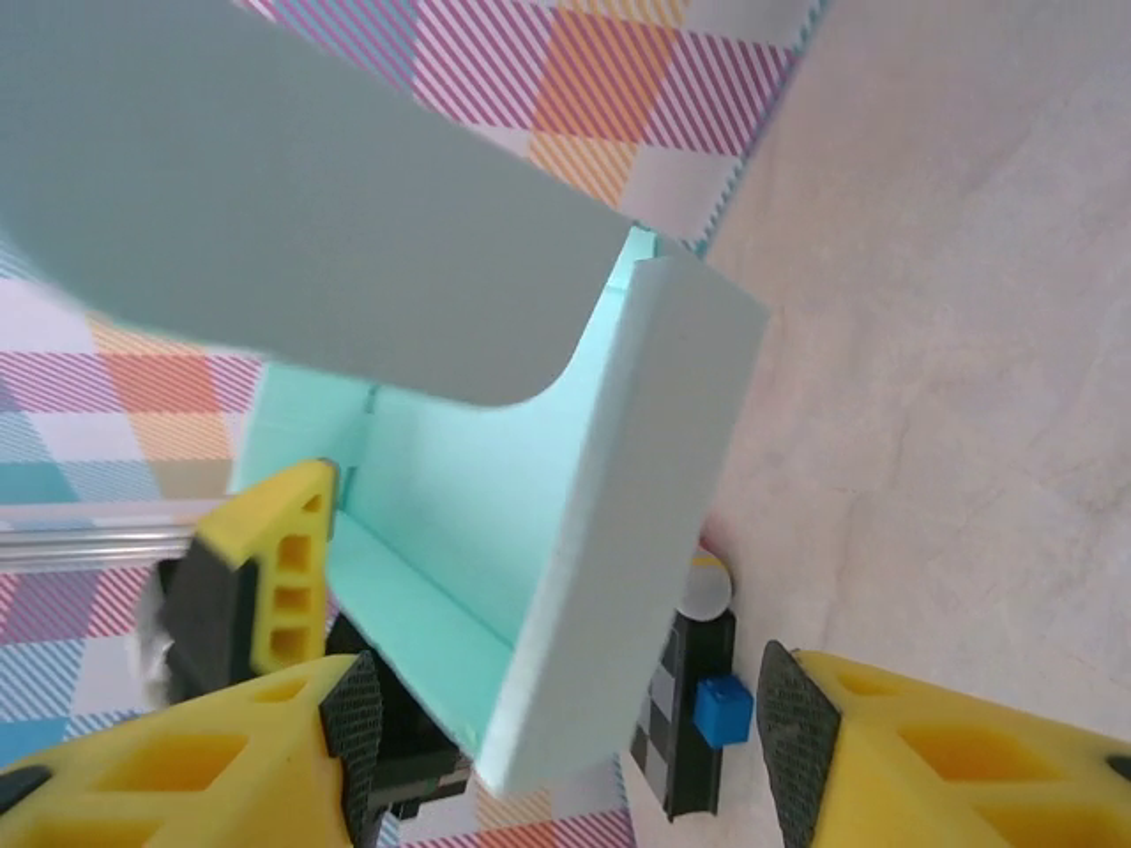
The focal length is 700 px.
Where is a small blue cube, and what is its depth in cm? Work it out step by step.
Location: (725, 702)
Edge pixels: (723, 677), (723, 746)
Size in the image = 746 − 677 = 69 px
Actual size ≈ 5.0 cm
Distance from the camera = focal length × actual size / size in the image = 700 × 5.0 / 69 = 50.7 cm
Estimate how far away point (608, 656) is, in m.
0.136
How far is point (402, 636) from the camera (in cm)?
17.6
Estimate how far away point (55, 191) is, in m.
0.061
